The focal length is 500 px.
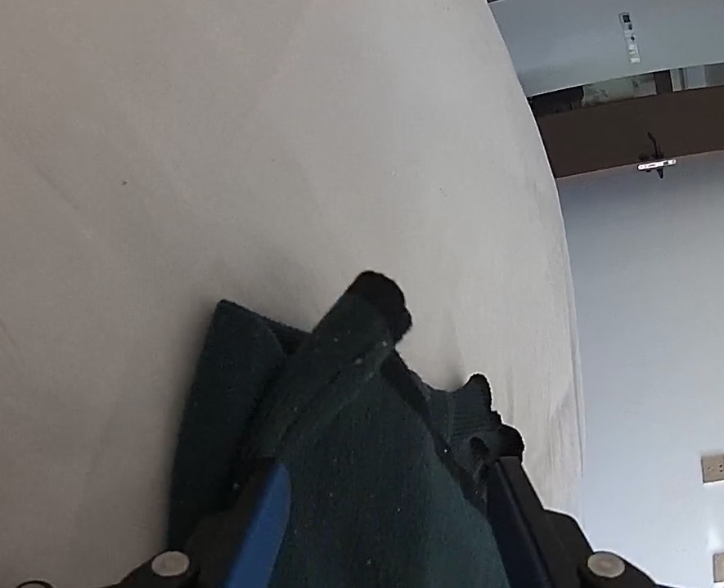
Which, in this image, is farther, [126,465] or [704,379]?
[704,379]

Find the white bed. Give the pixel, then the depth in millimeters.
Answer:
[60, 99], 115 millimeters

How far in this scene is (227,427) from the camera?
126 mm

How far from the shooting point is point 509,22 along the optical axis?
9.153ft

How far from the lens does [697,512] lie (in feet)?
3.833

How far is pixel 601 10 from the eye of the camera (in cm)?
261.2

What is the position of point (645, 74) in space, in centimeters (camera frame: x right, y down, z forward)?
(206.3, -166.9, 303.4)

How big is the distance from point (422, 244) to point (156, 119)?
21.0 centimetres

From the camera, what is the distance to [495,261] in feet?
1.608

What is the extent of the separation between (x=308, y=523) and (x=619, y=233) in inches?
82.27

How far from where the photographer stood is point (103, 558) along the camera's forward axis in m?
0.102

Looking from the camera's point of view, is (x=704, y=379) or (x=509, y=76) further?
(x=704, y=379)

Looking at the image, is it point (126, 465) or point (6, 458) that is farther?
point (126, 465)

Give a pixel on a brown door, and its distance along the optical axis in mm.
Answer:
(674, 99), 2085 mm

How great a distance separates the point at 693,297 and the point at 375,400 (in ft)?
6.106

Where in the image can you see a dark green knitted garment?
[379, 557]

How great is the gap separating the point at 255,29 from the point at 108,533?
205mm

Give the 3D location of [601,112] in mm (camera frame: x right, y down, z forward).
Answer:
(1224, -964, 2275)

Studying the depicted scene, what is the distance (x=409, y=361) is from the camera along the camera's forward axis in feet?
0.918

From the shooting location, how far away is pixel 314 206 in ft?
0.725
